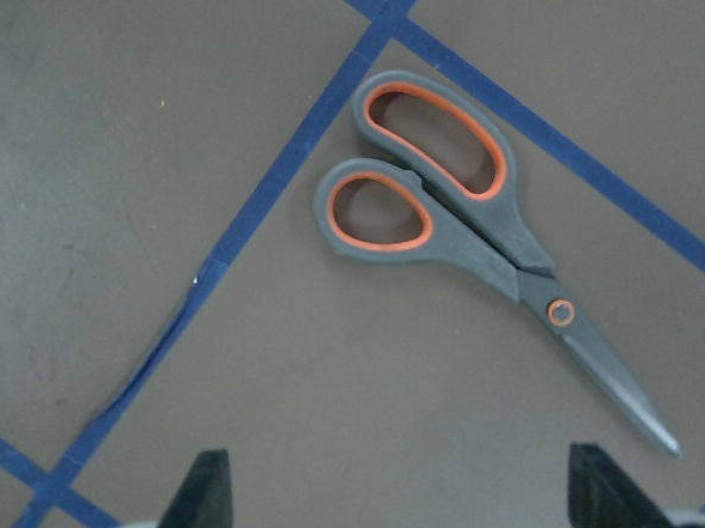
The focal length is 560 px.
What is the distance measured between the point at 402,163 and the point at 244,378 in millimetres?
111

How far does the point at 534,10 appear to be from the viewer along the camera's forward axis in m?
0.227

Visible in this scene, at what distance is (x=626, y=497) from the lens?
117 millimetres

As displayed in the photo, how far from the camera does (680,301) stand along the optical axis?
235 millimetres

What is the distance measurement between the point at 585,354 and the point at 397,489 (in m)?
0.097

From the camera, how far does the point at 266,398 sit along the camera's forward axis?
23.4cm

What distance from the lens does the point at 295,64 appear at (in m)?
0.226

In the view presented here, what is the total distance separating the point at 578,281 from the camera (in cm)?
23.4

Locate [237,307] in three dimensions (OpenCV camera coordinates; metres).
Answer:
(-0.048, 0.018, 0.231)

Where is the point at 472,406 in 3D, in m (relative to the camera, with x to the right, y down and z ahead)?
(0.051, 0.060, 0.236)

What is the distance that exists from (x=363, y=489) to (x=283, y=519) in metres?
0.036

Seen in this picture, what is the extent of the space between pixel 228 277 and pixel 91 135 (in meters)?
0.079

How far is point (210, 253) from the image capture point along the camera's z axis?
0.752ft

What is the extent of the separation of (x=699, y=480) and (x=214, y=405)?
0.212 meters

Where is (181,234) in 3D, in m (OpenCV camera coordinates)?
(-0.070, -0.012, 0.229)

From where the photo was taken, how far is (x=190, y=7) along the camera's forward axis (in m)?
0.223

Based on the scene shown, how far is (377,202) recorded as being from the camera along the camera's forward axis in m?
0.230

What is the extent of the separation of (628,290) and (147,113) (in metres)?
0.213
